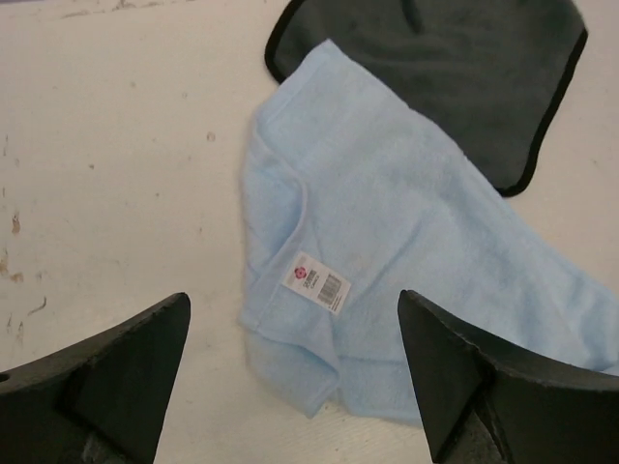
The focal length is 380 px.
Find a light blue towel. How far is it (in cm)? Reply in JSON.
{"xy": [355, 183], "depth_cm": 33.4}
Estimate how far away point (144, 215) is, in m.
0.299
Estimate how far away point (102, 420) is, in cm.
8.5
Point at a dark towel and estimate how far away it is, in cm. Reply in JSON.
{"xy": [485, 67], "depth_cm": 37.9}
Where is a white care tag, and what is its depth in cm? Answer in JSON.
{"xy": [308, 277], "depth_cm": 30.7}
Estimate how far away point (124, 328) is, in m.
0.104
